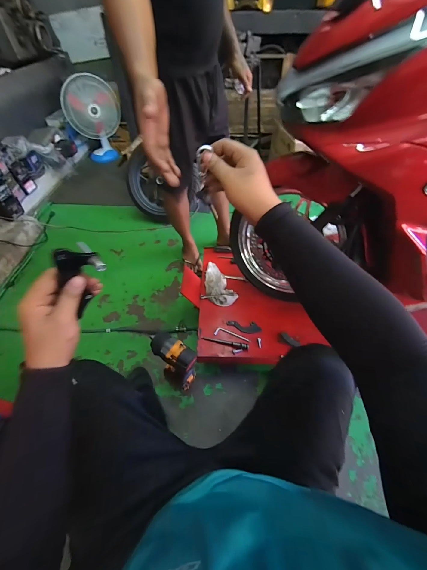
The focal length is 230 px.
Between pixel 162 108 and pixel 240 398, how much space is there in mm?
946

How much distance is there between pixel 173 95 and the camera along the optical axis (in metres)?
0.70

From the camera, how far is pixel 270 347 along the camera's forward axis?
2.837 feet

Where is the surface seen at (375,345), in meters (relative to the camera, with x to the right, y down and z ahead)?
(0.188, 0.071, 0.272)

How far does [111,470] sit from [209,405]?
0.52m

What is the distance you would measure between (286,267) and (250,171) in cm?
14.1

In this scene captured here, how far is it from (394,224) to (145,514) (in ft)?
2.37

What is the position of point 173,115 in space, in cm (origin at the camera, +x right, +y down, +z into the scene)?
(-12.6, -53.2, 73.5)

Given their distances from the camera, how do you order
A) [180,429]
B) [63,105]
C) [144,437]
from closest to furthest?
[144,437] → [180,429] → [63,105]

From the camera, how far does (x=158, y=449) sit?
0.46 m

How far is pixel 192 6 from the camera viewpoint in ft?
1.95

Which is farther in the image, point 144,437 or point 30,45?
point 30,45

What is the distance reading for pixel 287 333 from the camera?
34.59 inches

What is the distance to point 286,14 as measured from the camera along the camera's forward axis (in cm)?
153.6

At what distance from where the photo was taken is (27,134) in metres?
1.81

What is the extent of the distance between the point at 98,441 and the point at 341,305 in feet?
1.45

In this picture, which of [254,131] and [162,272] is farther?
[254,131]

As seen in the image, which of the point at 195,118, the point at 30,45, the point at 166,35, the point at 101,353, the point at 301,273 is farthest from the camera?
the point at 30,45

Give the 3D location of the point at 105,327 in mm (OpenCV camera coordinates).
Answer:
(-490, 194, 1063)

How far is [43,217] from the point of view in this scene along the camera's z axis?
1658 millimetres

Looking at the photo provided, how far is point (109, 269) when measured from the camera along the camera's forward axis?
4.321ft

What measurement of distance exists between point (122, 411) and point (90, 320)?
744 millimetres

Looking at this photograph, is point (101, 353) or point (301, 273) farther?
point (101, 353)
